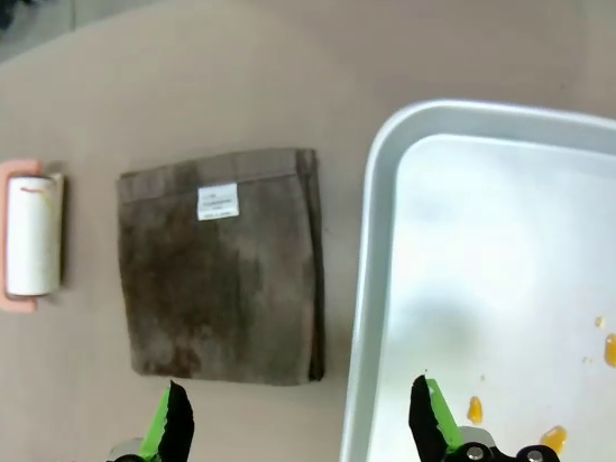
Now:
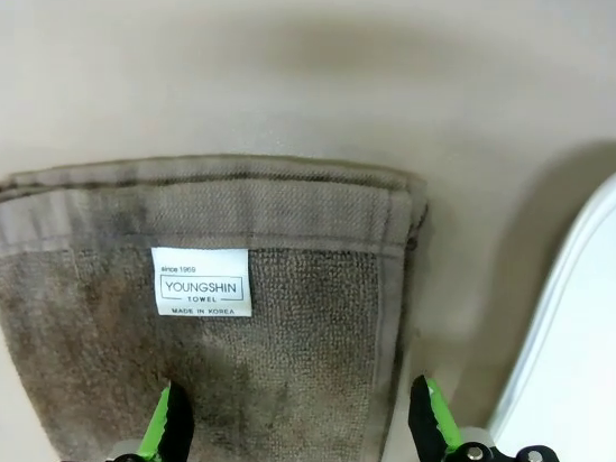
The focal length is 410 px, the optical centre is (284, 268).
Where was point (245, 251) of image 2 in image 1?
[235, 184]
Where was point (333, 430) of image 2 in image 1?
[286, 292]
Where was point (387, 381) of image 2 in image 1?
[310, 253]
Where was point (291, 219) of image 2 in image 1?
[253, 167]
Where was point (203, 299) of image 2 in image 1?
[218, 208]
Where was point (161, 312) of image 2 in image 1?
[199, 218]
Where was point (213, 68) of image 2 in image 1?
[227, 116]
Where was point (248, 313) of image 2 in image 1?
[237, 213]
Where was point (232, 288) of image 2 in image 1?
[230, 201]
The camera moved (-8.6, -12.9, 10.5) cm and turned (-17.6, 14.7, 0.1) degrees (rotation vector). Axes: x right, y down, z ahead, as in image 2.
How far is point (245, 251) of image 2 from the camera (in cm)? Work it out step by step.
Same point in image 1: (235, 184)
Lens distortion: small
Without the rotation = (235, 184) rotated by (17.6, -14.7, -0.1) degrees = (107, 26)
Disparity in y = 26 - 251 = -225 px
Pixels from centre = 26 - 268 = -242 px
Depth = (focal length × move down - pixels from centre × move ahead) / disparity = (410 × (-12.9) - (-242) × 10.5) / (-225) = (-5289 - (-2541)) / (-225) = -2748 / (-225) = 12.2 cm
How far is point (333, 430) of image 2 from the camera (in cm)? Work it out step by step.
Same point in image 1: (286, 292)
Lens distortion: too large to triangulate
Estimated depth ≈ 14.9 cm
